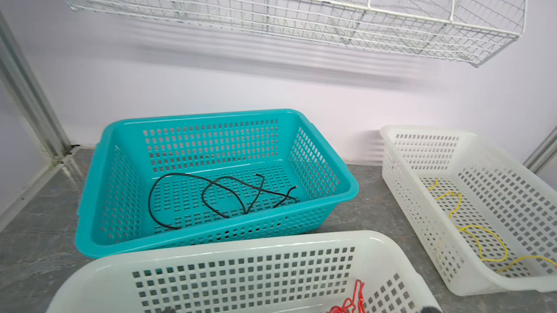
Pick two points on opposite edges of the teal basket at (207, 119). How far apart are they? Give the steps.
Actual span ≈ 35.8 cm
Opposite edges: (82, 193), (342, 161)
Span in pixels = √((342 − 82)² + (193 − 161)²) = 262 px
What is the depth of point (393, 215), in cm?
48.3
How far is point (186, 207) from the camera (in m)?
0.424
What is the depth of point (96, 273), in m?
0.226
